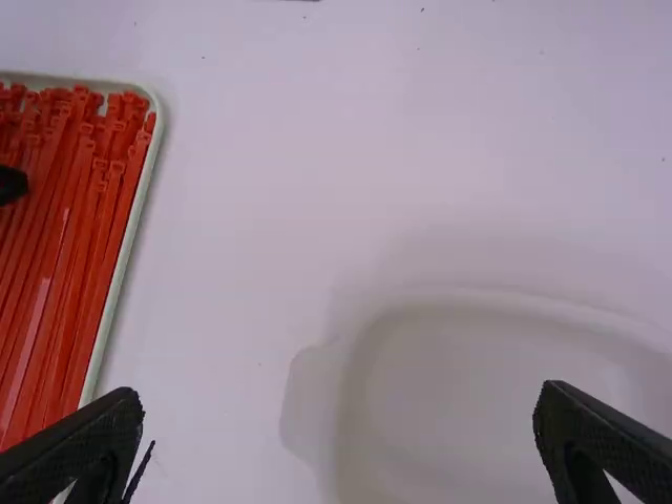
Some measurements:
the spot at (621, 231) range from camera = 26.0 centimeters
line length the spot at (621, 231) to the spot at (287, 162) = 22.5 centimeters
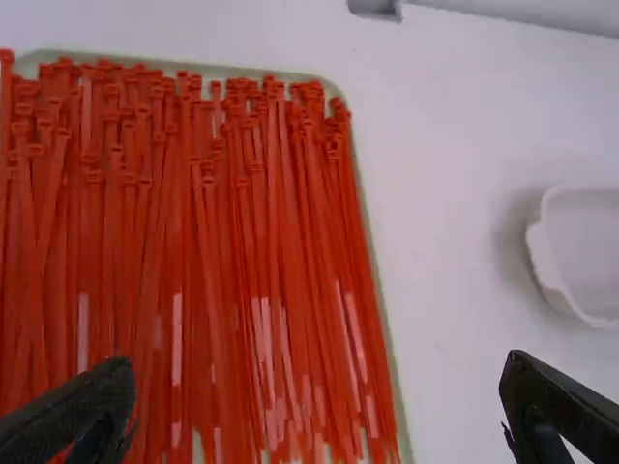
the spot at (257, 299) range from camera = 27.4 centimeters
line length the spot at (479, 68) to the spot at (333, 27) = 18.5 centimeters
